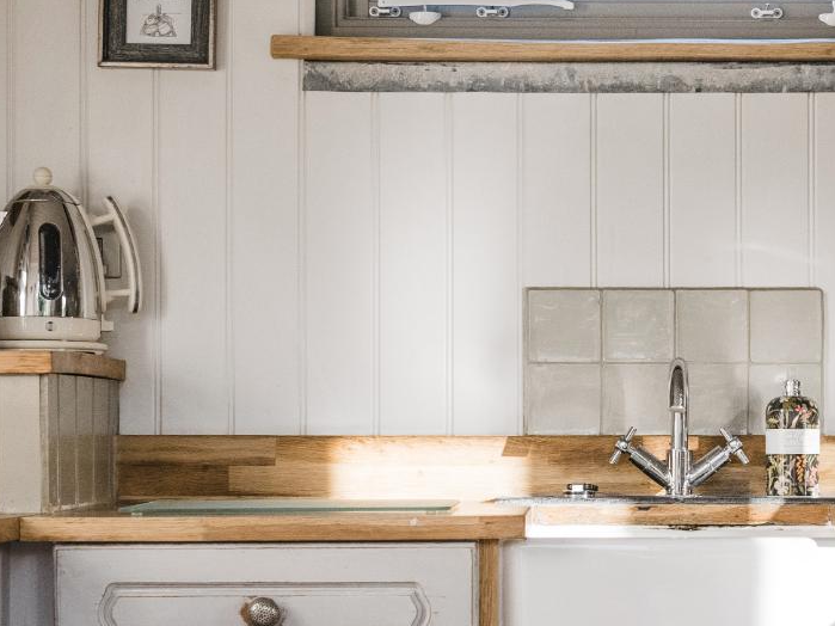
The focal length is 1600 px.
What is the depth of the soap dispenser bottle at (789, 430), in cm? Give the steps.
Edge pixels: (792, 377), (792, 497)
Actual size ~ 18.2 cm
Apparent size = 497 - 377 = 120 px
Depth = focal length * actual size / apparent size = 1600 * 18.2 / 120 = 242.7 cm
